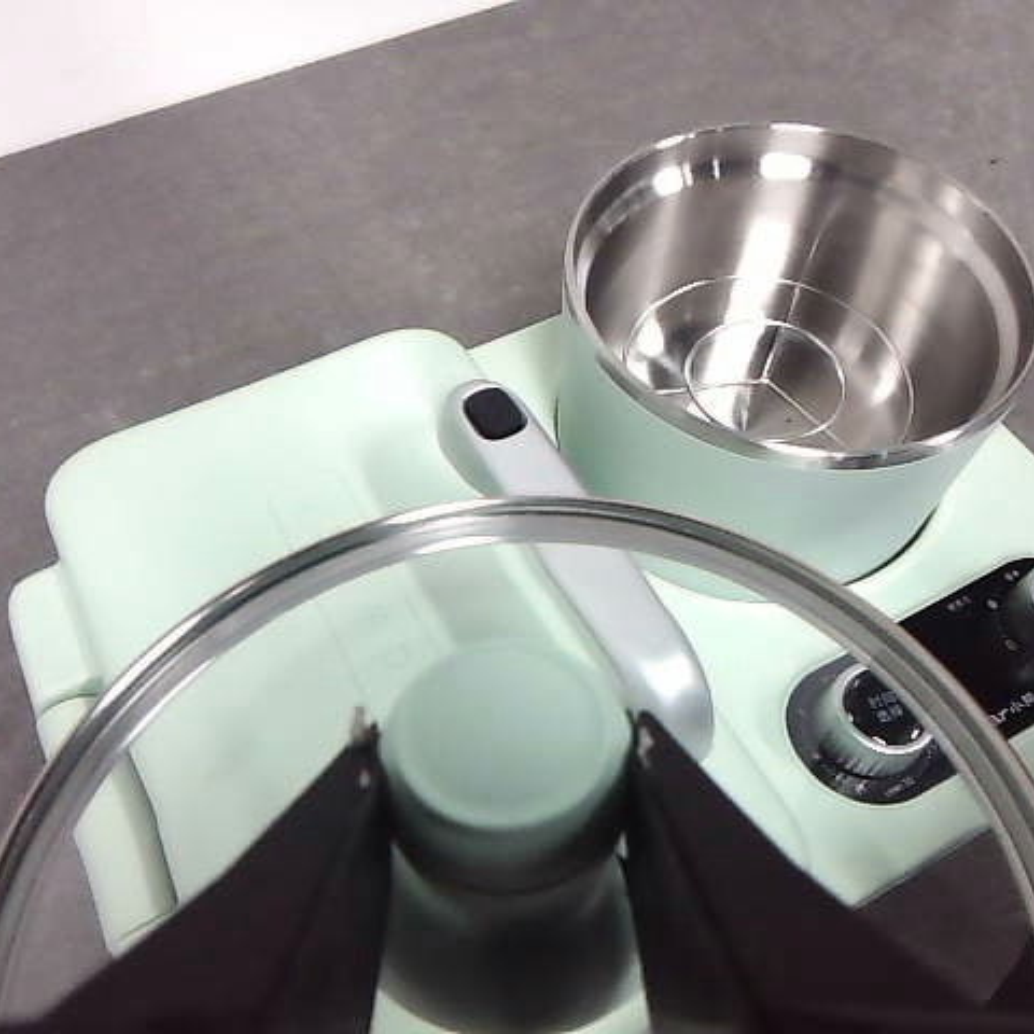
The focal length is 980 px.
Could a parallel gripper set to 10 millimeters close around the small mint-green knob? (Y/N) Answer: N
